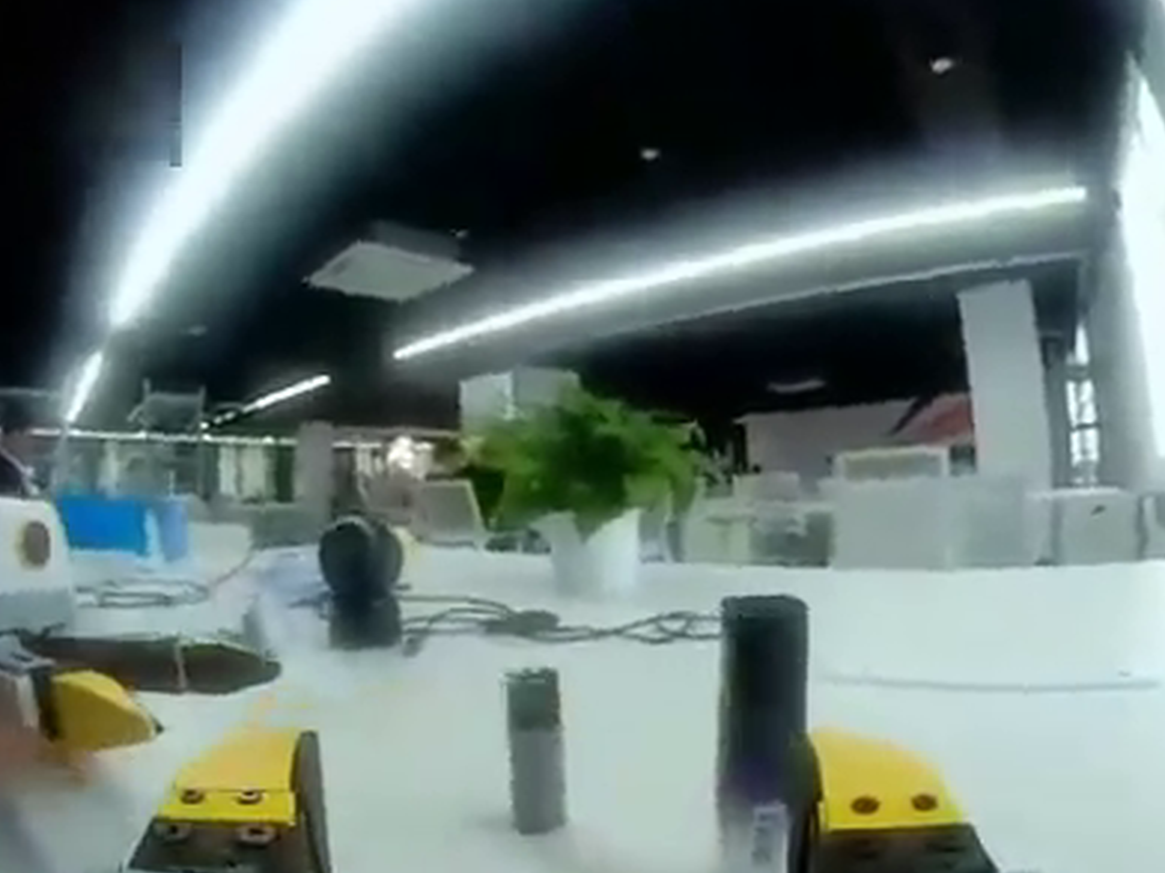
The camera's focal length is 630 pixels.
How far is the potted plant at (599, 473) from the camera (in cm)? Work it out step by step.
Real span ≈ 26.6 cm
Opposite edges: (535, 530), (663, 418)
Span in pixels = √((663 - 535)² + (530 - 418)²) = 170 px
Distance = focal length · real span / span in pixels = 630 · 26.6 / 170 = 98.6 cm
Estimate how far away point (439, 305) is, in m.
4.849
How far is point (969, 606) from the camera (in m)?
0.651
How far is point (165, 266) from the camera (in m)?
3.582
